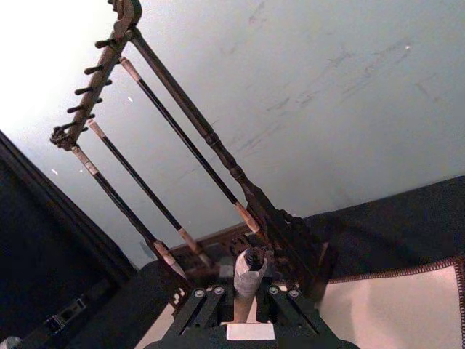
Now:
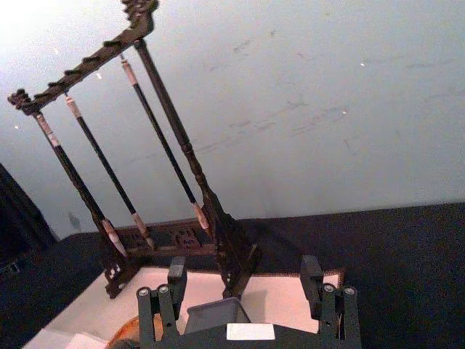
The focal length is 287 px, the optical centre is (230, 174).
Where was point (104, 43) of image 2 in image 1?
[98, 44]
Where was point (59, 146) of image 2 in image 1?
[97, 173]
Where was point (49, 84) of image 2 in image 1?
[69, 111]
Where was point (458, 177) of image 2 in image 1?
out of view
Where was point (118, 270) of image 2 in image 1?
[183, 294]
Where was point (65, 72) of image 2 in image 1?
[76, 92]
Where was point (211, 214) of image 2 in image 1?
[259, 214]
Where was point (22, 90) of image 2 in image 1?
[58, 127]
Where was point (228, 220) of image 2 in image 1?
[284, 218]
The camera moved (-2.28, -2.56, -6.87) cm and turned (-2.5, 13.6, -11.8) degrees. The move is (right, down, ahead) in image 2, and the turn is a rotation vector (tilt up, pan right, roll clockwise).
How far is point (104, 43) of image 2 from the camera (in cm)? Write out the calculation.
In image 1: (98, 44)
Lens distortion: small
Corrected for the turn = (98, 44) rotated by (2.5, -13.6, 11.8) degrees = (38, -28)
Shift in y = -28 - 43 = -71 px
Pixels from centre = -28 - 174 = -202 px
Depth = (focal length * move down - pixels from centre * move ahead) / shift = (287 * (-2.56) - (-202) * (-6.87)) / (-71) = (-734.72 - 1387.74) / (-71) = -2122.46 / (-71) = 29.9 cm
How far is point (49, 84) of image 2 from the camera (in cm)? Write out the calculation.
In image 1: (69, 111)
Lens distortion: small
Corrected for the turn = (69, 111) rotated by (2.5, -13.6, 11.8) degrees = (-17, 39)
Shift in x = -17 - 49 = -66 px
Pixels from centre = -17 - 230 = -247 px
Depth = (focal length * move right - pixels from centre * move ahead) / shift = (287 * (-2.28) - (-247) * (-6.87)) / (-66) = (-654.36 - 1696.89) / (-66) = -2351.25 / (-66) = 35.6 cm
